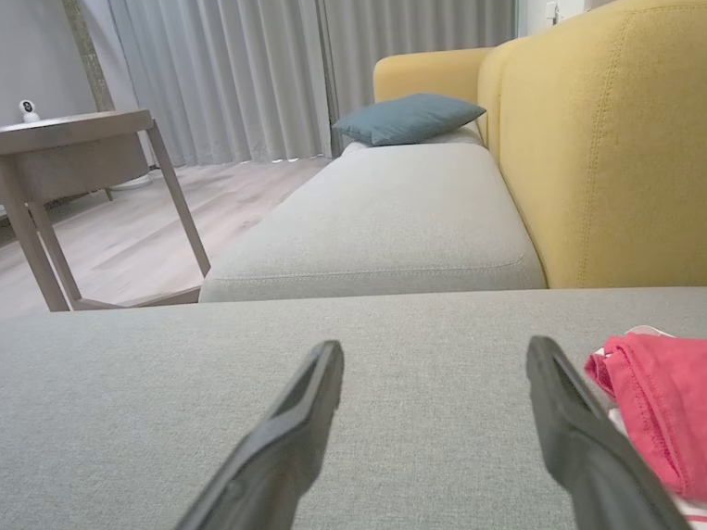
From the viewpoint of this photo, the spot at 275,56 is 3.81 metres away.
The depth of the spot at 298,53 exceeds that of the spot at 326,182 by 2.56 metres.
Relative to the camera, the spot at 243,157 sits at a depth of 4.19 metres.
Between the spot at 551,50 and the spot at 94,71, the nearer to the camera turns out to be the spot at 551,50.
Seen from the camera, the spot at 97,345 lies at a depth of 0.51 metres.
